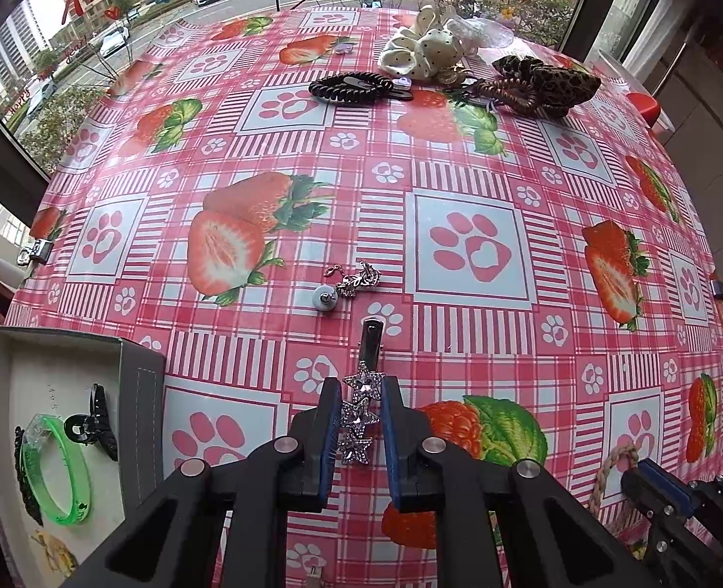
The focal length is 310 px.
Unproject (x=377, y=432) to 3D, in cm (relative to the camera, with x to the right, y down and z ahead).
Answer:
(0.7, 6.3, 12.9)

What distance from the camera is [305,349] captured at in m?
0.143

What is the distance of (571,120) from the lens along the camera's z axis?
228 millimetres

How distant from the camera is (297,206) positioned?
0.172 meters

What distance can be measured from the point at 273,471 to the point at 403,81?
0.930ft

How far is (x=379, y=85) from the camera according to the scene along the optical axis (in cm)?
20.7

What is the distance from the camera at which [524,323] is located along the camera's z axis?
0.150m

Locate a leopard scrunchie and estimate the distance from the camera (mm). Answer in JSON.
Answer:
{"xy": [547, 85], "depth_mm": 187}

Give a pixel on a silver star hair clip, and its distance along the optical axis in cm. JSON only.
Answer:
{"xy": [361, 415], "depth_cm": 12.5}

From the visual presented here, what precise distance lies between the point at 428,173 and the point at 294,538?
0.726ft

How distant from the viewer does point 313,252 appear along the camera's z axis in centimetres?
16.1

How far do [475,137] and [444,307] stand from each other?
0.469ft

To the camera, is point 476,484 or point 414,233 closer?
point 476,484

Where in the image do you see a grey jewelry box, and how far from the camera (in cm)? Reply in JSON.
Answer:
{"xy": [140, 395], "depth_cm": 11.2}

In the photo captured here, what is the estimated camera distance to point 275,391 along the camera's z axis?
0.445 ft

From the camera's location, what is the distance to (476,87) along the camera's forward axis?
220mm

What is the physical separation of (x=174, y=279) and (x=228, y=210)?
0.175 ft

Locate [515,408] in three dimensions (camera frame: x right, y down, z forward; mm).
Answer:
(79, 57, 134)

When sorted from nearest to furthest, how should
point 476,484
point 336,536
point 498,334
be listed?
point 476,484 → point 336,536 → point 498,334

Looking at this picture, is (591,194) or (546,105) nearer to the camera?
(591,194)

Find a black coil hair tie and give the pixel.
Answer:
[354,88]

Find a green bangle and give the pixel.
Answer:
(56, 470)
